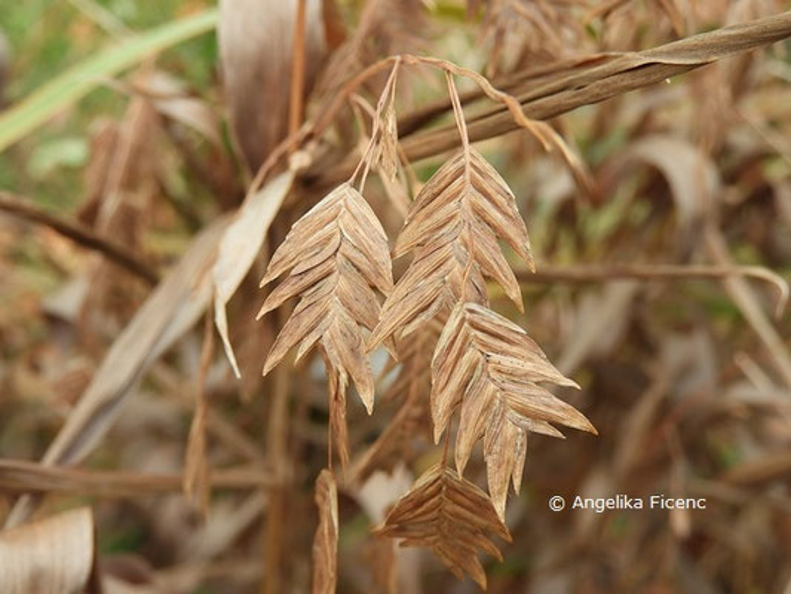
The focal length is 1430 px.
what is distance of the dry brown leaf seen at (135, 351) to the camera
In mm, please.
Approx. 212 mm.
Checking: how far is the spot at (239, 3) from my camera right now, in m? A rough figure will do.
Approx. 0.21 m.
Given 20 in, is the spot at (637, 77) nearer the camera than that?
Yep.
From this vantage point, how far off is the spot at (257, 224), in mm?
Approx. 186 mm.
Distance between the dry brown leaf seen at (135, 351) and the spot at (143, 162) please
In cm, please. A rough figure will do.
Approx. 6 cm.
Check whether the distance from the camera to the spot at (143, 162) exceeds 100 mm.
Yep.
